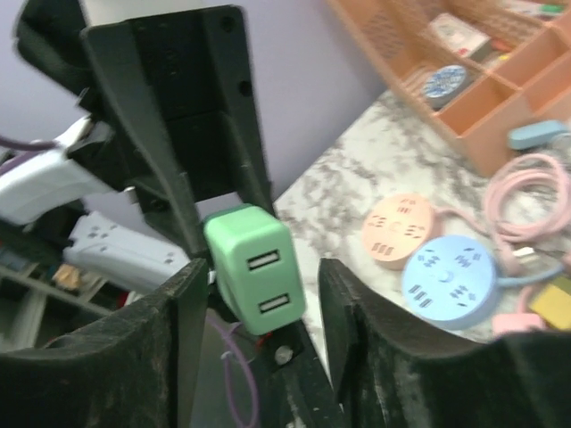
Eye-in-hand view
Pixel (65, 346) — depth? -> Maybe 7 cm.
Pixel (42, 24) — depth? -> Maybe 23 cm.
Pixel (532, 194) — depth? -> Maybe 46 cm.
